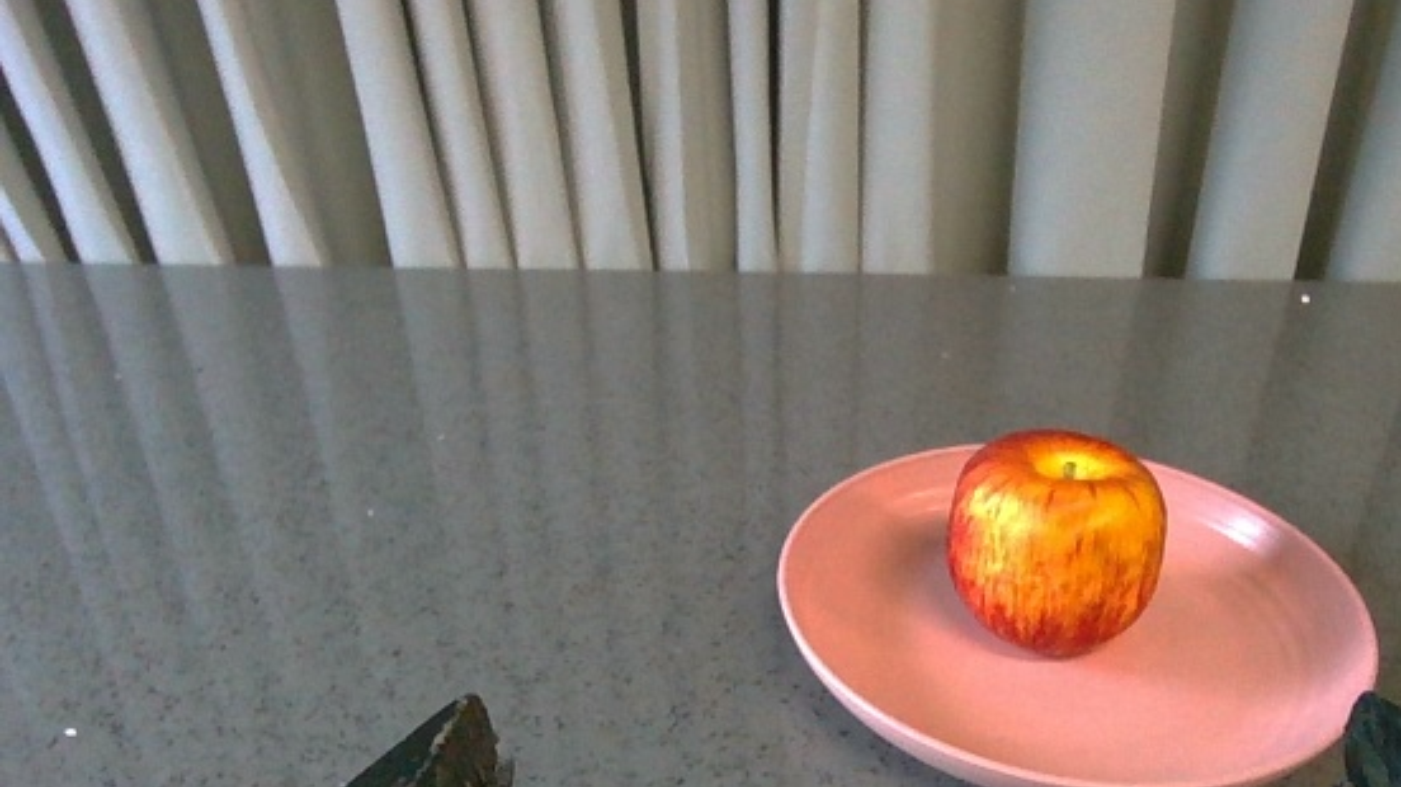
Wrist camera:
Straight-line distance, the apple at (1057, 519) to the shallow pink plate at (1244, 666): 8.9 centimetres.
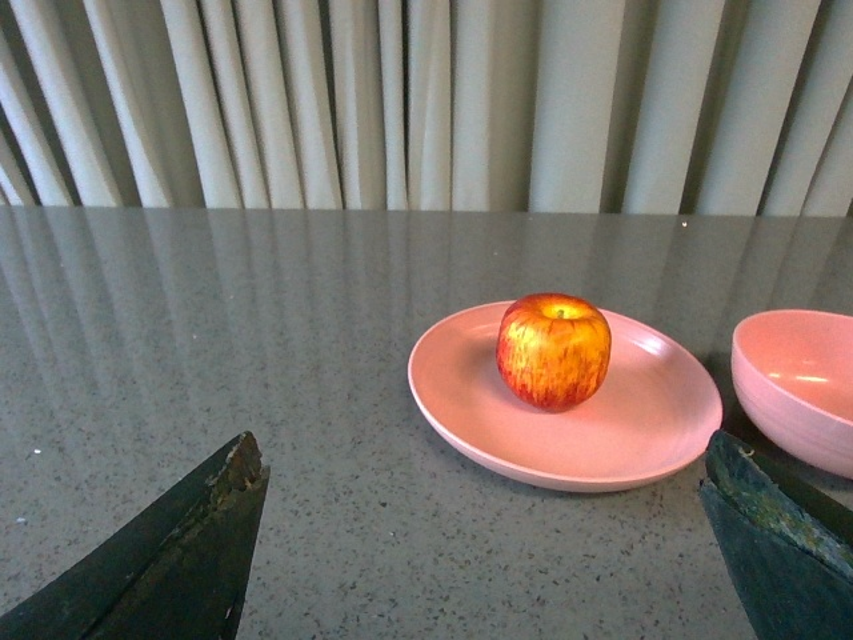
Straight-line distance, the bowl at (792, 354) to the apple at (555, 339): 18.3 centimetres.
